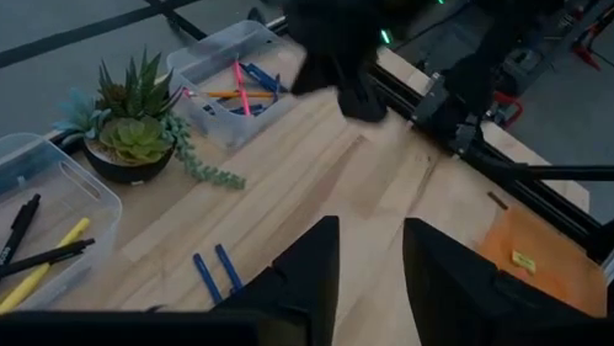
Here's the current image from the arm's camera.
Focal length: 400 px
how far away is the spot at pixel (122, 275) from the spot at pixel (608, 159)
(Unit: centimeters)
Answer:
Looks like 335.0 cm.
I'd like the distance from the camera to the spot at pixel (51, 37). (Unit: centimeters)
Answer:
Its depth is about 176.7 cm.
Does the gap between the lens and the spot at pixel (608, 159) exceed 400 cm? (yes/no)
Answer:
no
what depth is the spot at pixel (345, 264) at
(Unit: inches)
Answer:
Its depth is about 21.1 in.
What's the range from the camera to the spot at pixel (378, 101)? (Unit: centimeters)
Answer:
It's roughly 38.3 cm from the lens.
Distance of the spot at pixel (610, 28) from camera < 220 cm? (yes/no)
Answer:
no
